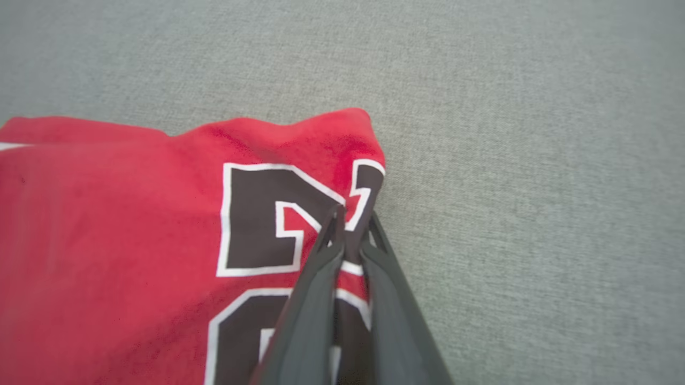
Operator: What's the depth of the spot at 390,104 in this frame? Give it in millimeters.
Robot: 155
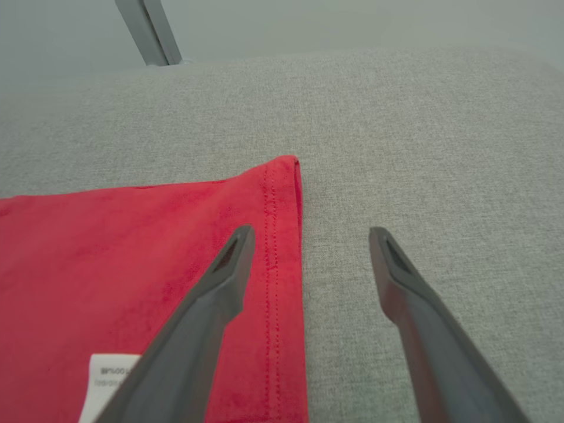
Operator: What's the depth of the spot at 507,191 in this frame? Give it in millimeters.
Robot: 171
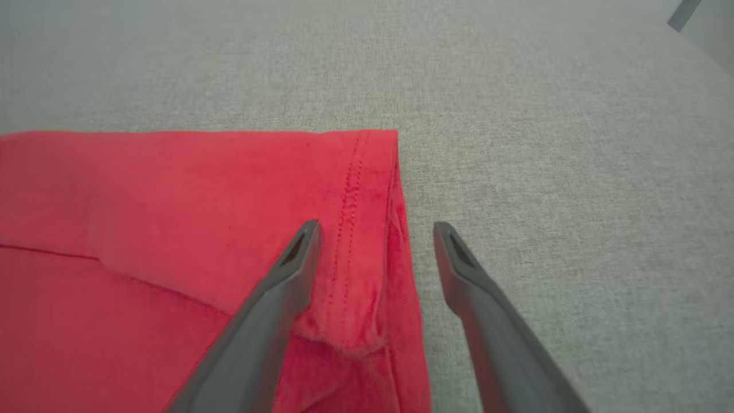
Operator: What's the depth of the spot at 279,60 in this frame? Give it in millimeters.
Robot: 197
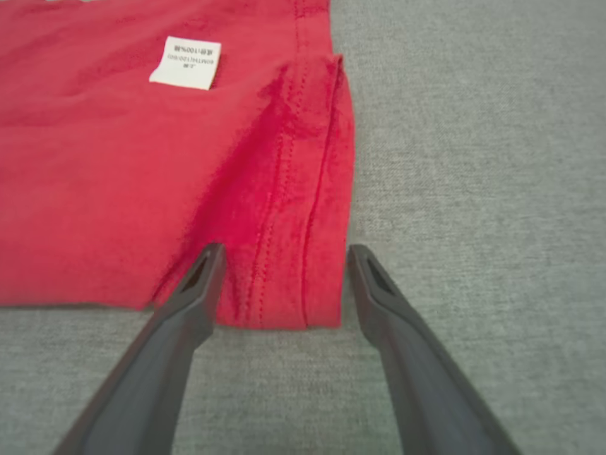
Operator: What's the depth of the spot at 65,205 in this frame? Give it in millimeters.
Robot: 104
